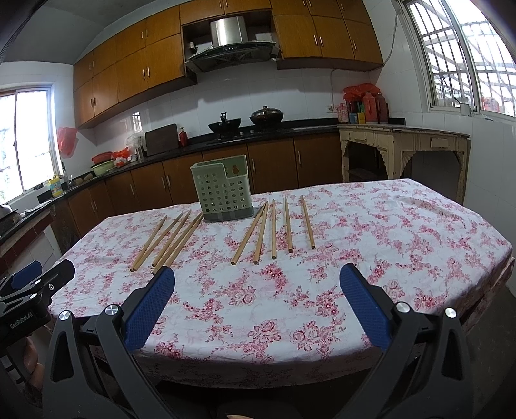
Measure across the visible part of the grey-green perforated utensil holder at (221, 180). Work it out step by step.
Real size ≈ 12.4 cm
Edges: (197, 194), (248, 185)
Apparent size = √((248 − 197)² + (194 − 185)²) = 52 px
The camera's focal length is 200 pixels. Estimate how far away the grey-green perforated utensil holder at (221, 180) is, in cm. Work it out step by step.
Depth = focal length × real size ÷ apparent size = 200 × 12.4 ÷ 52 = 47.7 cm
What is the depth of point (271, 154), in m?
1.554
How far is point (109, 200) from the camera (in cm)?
164.2
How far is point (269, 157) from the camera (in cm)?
156.4
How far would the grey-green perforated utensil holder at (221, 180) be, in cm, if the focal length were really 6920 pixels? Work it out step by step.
Depth = focal length × real size ÷ apparent size = 6920 × 12.4 ÷ 52 = 1650.2 cm
